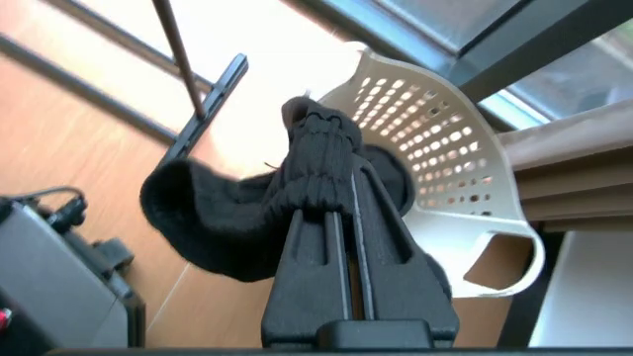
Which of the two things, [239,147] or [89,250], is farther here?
[239,147]

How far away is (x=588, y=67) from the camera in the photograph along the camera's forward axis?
70.3 centimetres

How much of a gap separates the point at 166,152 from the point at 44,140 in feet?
0.880

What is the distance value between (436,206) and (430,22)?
1.635 ft

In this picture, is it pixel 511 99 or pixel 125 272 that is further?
pixel 511 99

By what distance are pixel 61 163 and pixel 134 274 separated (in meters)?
0.297

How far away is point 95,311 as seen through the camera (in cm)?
48.8

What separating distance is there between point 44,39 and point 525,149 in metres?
1.115

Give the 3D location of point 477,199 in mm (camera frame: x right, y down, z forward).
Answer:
(326, 41, 641)

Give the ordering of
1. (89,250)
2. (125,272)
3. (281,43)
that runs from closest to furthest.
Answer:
(89,250) → (125,272) → (281,43)

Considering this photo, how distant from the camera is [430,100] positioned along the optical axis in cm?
61.5

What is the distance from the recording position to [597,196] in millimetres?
592

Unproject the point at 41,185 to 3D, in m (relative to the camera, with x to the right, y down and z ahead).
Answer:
(-0.600, 0.014, 0.697)

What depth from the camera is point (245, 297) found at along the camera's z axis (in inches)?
29.00

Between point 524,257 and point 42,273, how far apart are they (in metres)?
1.114

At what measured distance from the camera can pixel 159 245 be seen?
72.2 cm

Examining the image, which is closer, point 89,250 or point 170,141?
point 89,250

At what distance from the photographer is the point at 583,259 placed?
0.808m

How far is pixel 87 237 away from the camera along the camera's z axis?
696 mm

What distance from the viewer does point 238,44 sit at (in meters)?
0.837

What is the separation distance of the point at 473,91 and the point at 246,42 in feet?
1.899

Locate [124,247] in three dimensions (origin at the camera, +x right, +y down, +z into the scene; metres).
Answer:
(-0.401, 0.145, 0.673)

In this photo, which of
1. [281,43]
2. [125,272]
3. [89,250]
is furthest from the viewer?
[281,43]
